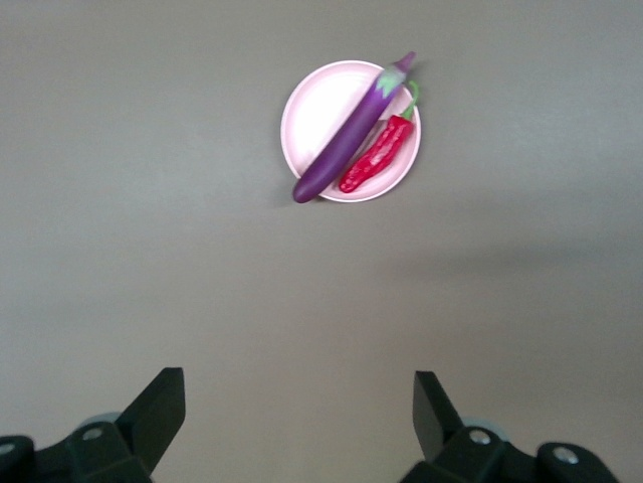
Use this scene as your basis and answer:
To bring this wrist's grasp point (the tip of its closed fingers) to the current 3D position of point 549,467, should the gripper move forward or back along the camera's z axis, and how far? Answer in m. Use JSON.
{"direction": "back", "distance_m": 0.072}

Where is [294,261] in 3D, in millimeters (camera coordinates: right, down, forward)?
(-47, 24, 620)

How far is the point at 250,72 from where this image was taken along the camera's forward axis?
0.580 m

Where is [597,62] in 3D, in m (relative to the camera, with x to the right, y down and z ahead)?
(0.389, -0.261, 0.551)

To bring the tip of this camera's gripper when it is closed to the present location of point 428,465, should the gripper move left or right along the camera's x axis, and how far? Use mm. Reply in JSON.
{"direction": "right", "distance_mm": 34}

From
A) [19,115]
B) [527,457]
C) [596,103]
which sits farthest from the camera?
[19,115]

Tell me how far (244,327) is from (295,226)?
18.8cm

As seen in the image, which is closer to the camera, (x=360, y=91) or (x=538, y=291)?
(x=360, y=91)

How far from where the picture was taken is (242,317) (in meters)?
0.640

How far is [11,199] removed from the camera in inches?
24.82

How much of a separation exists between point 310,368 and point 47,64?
2.069ft

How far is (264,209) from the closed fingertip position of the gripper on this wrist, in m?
0.469

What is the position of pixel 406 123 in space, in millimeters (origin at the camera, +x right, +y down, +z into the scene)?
(113, -169, 537)

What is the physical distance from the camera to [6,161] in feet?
2.038

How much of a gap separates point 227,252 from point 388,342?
29.8 cm

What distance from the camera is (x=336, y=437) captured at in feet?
2.176

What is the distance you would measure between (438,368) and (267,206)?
380 millimetres

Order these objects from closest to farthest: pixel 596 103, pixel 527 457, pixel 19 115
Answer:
1. pixel 527 457
2. pixel 596 103
3. pixel 19 115

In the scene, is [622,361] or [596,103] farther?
[622,361]

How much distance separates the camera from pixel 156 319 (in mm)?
649

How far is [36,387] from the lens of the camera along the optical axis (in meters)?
0.681

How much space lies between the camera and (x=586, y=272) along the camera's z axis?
23.46 inches

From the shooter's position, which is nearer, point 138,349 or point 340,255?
point 340,255

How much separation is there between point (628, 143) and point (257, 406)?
70.7 cm

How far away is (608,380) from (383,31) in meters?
0.648

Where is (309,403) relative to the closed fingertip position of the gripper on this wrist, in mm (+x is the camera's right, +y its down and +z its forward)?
(-15, 203, 492)

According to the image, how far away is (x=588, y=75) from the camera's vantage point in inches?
21.81
